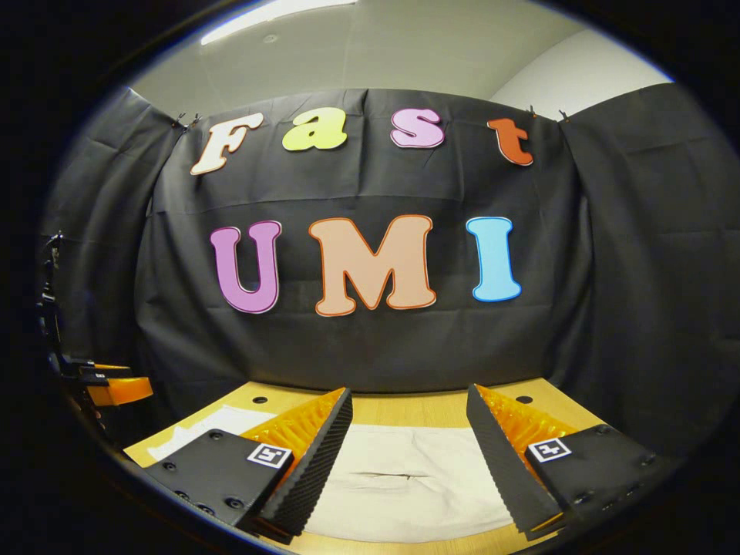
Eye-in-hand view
[request] I want to know how far the point at (371, 260) is from the camera.
(A) 14.2 inches
(B) 30.0 inches
[reply] B
[request] What is the depth value of the point at (398, 148)?
(A) 78.1 inches
(B) 122.7 inches
(C) 31.6 inches
(D) 49.7 inches
[reply] C
[request] Where along the depth axis is the point at (247, 324), counting from the camera?
(A) 16.3 inches
(B) 30.3 inches
[reply] B
[request] What's the distance between the point at (371, 260) and the point at (212, 188)?
(A) 28.3 inches
(B) 19.6 inches
[reply] A
[request] If I'm looking through this camera, how far away is the point at (220, 194)?
(A) 58.5 inches
(B) 30.5 inches
[reply] B
[request] Need depth of the point at (212, 188) from the camera.
(A) 14.7 inches
(B) 7.1 inches
(C) 30.4 inches
[reply] C
[request] dist the point at (247, 324) to the point at (398, 148)?
(A) 54.6 inches
(B) 22.2 inches
(C) 34.8 inches
(D) 14.1 inches
[reply] C
